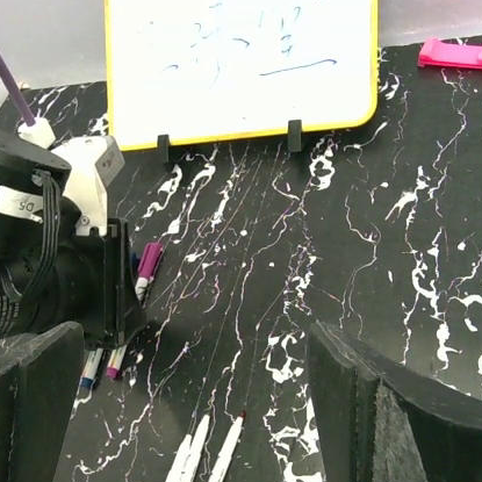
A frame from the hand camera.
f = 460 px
How far should the end effector advance along its axis to be level with the purple cap located at [152, 252] in millimetres? 228
Tell me the sideways distance I'd have to cover to line up with the purple cap located at [152, 252]. Give it in millimetres. left 54
